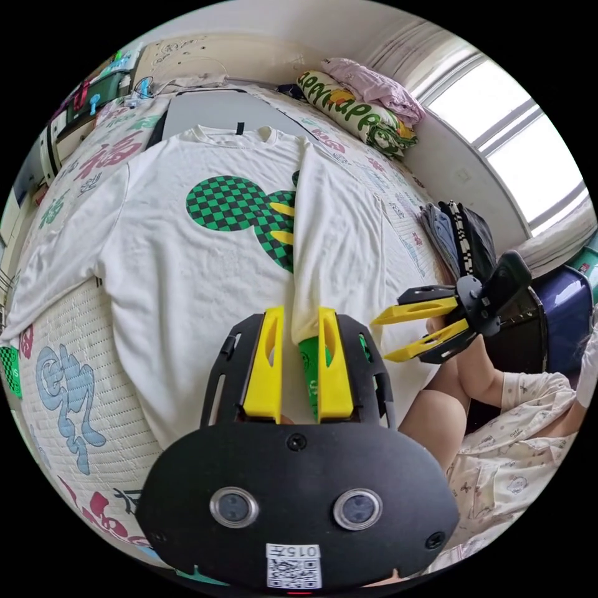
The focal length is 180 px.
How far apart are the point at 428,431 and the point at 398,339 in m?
0.261

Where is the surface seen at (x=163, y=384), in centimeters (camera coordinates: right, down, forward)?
(-21.0, 12.2, 20.1)

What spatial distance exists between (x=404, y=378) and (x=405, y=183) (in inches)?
65.69

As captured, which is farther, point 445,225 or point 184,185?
point 445,225

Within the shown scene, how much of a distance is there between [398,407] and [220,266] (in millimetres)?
508

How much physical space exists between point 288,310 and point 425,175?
2.495 meters

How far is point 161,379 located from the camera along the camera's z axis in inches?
7.97

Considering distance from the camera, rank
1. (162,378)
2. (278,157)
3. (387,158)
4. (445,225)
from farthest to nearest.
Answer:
(387,158) → (445,225) → (278,157) → (162,378)

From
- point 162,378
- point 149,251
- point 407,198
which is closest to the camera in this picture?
point 162,378

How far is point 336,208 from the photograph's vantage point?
463mm

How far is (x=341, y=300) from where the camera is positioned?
373 mm

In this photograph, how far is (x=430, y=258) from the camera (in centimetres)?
75.3

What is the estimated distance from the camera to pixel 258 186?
0.389 m

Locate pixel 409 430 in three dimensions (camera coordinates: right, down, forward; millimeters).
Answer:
(281, 324, 328)

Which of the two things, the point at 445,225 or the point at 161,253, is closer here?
the point at 161,253

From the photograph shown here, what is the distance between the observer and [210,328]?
256 millimetres

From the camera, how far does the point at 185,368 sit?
221 mm

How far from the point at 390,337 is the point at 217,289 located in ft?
1.320

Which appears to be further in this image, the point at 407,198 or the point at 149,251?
the point at 407,198

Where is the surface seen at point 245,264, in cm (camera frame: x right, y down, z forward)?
(-10.3, -7.6, 31.2)

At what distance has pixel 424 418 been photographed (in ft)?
1.047

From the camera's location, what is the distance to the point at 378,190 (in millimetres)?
739

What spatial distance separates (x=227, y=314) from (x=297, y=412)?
20.5 cm
